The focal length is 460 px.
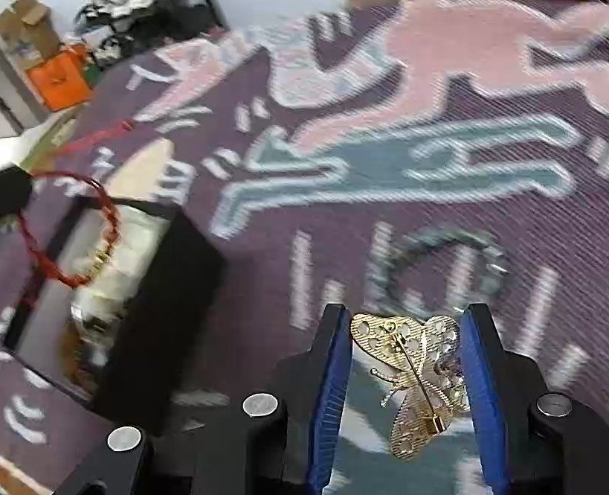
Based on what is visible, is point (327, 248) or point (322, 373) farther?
point (327, 248)

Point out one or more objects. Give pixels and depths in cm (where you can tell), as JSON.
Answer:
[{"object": "red bracelet", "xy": [88, 227]}, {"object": "box", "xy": [172, 286], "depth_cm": 23.4}, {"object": "gold butterfly brooch", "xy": [414, 378], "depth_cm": 11.9}]

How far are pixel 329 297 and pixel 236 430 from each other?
0.165m

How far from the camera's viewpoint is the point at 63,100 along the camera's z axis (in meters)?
2.296

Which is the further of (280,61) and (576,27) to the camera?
(280,61)

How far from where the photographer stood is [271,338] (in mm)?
241

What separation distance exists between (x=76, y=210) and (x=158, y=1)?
1.626 meters

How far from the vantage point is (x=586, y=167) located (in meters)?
0.224

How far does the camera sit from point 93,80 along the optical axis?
2.042 metres

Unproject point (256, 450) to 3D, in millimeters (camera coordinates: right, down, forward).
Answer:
(-10, 36, 76)

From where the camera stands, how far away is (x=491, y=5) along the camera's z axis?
29.7cm

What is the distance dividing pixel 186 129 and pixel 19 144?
8.713 ft

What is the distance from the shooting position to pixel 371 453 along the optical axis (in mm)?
190

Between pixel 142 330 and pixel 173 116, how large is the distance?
0.248 meters

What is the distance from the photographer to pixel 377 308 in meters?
0.228

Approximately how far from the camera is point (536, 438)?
0.065m

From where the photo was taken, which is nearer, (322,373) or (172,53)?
(322,373)

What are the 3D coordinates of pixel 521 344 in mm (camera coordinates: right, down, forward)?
(97, 46, 190)
